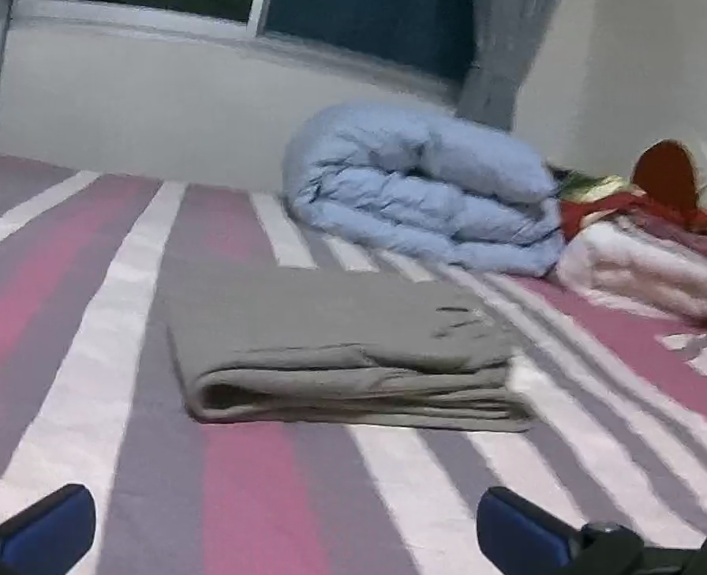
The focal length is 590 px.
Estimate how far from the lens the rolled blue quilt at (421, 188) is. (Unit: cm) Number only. 107.4
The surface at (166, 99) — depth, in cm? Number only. 172.3
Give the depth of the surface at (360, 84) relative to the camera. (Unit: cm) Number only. 191.9
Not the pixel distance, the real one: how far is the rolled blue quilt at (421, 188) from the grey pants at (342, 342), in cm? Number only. 71.8
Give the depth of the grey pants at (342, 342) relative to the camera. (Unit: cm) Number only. 40.4
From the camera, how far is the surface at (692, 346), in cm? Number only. 94.0
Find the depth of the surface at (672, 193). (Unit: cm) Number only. 151.6
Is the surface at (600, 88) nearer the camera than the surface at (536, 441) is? no
